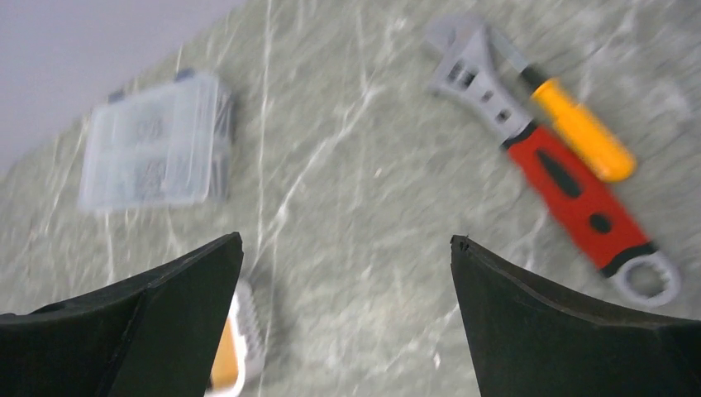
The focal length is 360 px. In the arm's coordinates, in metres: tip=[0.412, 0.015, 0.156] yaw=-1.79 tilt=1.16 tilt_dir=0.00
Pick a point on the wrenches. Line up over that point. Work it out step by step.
Wrenches: at (571, 178)
Going straight down, the gripper lands at: (434, 262)
Error right in the image: about 0.097 m
Error up in the image: about 0.051 m
Image right, in the arm's axes = (cos(yaw), sin(yaw)) = (cos(-1.79), sin(-1.79)) = (-0.217, -0.976)
Image up, in the arm's axes = (-sin(yaw), cos(yaw)) = (0.976, -0.217)
Move = error right * image right + error up * image up = 0.097 * (-0.217, -0.976) + 0.051 * (0.976, -0.217) = (0.029, -0.106) m
New position = tip + move = (0.412, 0.015) + (0.029, -0.106) = (0.441, -0.091) m
Distance to move = sqrt(0.029^2 + (-0.106)^2) = 0.110 m
Lined up to begin with (within 0.02 m)? 0.110 >= 0.02, so no
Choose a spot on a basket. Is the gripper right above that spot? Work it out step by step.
Basket: at (248, 327)
Going straight down, the gripper lands at: (434, 262)
Error right in the image: about -0.161 m
Error up in the image: about -0.053 m
Image right, in the arm's axes = (cos(yaw), sin(yaw)) = (cos(-1.79), sin(-1.79)) = (-0.217, -0.976)
Image up, in the arm's axes = (-sin(yaw), cos(yaw)) = (0.976, -0.217)
Move = error right * image right + error up * image up = -0.161 * (-0.217, -0.976) + (-0.053) * (0.976, -0.217) = (-0.017, 0.169) m
New position = tip + move = (0.412, 0.015) + (-0.017, 0.169) = (0.395, 0.184) m
Distance to move = sqrt((-0.017)^2 + 0.169^2) = 0.170 m
Lined up (within 0.02 m)? 0.170 >= 0.02, so no
